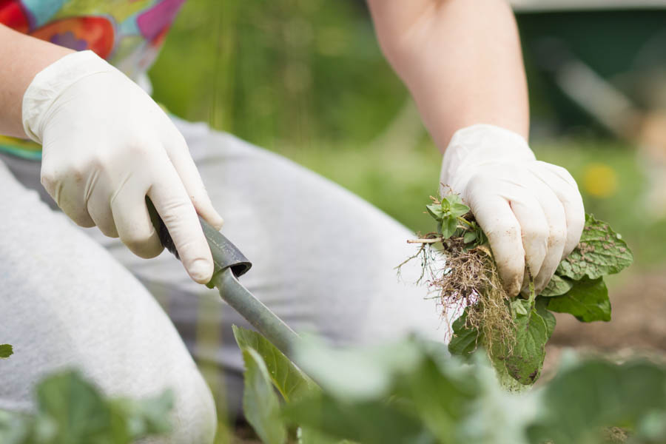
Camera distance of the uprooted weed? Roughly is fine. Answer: Roughly 0.62 meters.
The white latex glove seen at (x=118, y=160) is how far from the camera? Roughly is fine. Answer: Roughly 0.63 meters.
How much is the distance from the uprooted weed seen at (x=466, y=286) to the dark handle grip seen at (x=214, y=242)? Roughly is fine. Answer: Roughly 0.17 meters.
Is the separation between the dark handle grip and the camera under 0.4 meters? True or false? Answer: False.
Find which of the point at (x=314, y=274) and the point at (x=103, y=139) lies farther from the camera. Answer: The point at (x=314, y=274).
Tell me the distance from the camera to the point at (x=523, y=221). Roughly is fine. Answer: Roughly 0.64 meters.
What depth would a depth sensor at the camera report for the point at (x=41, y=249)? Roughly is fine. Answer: Roughly 0.72 meters.
